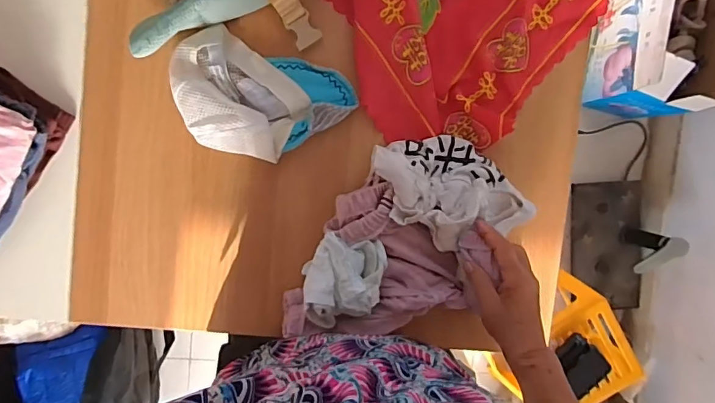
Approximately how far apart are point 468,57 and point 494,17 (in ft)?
0.192

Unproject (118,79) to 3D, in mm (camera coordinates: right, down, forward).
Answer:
(-277, -142, 563)

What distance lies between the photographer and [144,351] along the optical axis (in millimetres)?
1071

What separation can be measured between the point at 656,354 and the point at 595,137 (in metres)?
0.621

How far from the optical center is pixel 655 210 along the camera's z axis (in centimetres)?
138.6

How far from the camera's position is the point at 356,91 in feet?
1.903

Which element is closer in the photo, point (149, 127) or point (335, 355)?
point (335, 355)

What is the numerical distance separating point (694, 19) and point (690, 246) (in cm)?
55.3

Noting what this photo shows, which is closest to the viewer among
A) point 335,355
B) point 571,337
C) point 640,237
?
point 335,355

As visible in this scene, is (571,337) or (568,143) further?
(571,337)

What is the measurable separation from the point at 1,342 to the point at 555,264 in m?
1.076

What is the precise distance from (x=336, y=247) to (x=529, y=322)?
22.1 cm

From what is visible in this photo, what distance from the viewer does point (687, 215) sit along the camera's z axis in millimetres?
1213

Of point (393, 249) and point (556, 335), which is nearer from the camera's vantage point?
point (393, 249)

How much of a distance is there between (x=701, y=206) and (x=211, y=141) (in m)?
1.173

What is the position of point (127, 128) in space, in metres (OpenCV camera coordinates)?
(-0.270, -0.085, 0.568)

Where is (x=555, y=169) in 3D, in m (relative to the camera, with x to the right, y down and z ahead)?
(0.252, -0.041, 0.618)

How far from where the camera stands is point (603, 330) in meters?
1.086

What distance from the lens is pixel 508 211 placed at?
57.0 cm

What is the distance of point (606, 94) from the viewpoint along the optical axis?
123.1 centimetres

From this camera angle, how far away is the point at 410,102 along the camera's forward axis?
1.906 feet

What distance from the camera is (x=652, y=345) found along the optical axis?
1.351 m

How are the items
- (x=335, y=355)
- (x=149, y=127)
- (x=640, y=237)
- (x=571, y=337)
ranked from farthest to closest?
(x=640, y=237)
(x=571, y=337)
(x=149, y=127)
(x=335, y=355)
